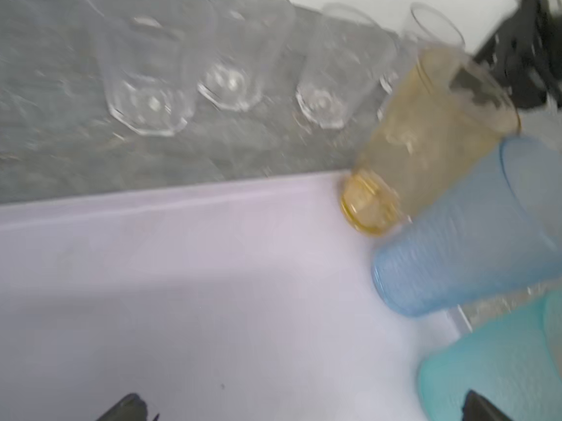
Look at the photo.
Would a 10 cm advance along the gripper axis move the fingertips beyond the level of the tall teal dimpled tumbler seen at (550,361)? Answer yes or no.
yes
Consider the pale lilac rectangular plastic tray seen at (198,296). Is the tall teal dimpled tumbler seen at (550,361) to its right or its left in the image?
right
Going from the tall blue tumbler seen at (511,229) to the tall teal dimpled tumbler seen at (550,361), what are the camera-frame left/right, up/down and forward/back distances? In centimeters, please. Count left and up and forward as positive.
[-2, -6, +0]
